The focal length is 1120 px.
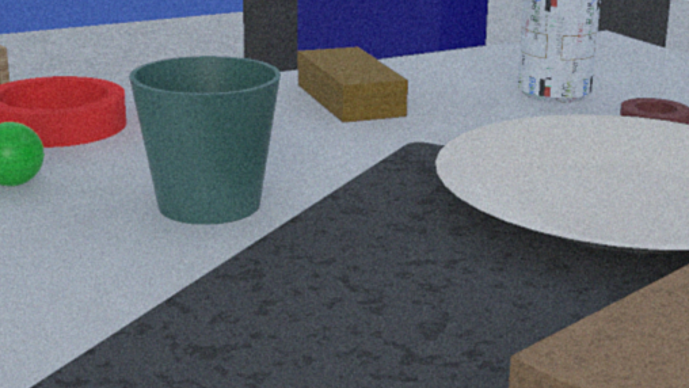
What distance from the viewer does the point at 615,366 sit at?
1.359 ft

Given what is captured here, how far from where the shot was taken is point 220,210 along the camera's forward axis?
657mm

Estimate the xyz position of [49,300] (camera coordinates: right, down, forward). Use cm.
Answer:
(-14.5, 5.2, 56.9)

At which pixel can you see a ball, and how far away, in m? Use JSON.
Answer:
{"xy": [10, 153], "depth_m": 0.691}

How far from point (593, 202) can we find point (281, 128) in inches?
10.02

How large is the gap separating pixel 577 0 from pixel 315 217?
12.95 inches

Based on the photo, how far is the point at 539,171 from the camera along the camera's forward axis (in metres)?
0.738

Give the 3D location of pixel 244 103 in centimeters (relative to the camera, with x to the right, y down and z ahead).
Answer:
(-5.5, -5.0, 62.9)

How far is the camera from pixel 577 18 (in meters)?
0.875

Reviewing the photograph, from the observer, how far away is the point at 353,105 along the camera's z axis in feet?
2.769

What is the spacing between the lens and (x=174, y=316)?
552mm

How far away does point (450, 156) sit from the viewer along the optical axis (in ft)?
2.334

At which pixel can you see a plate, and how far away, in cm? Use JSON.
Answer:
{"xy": [625, 181], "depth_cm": 72.3}

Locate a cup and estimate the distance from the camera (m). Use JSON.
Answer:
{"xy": [206, 133], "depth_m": 0.630}

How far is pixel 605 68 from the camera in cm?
101.4

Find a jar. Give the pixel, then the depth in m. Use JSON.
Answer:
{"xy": [560, 12], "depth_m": 0.873}

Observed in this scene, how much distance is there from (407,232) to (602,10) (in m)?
1.123
